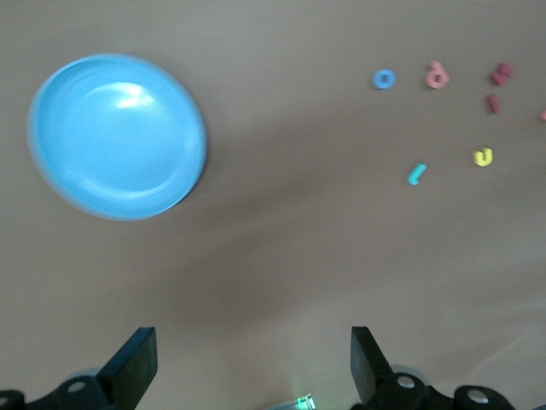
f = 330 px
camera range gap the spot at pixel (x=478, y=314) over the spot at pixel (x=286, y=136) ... 16.4 centimetres
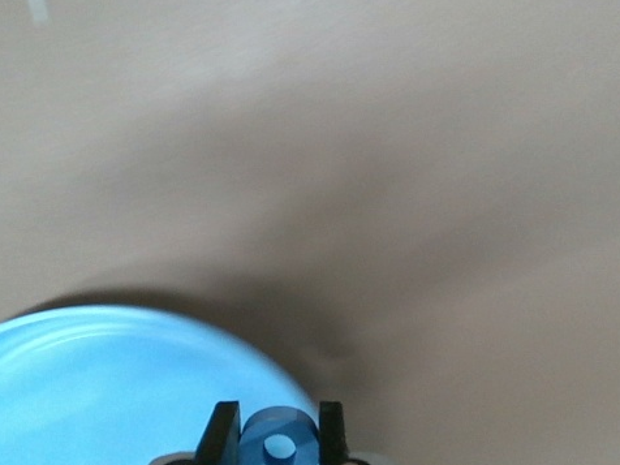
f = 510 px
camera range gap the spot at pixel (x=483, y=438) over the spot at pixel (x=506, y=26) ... 4.7 centimetres
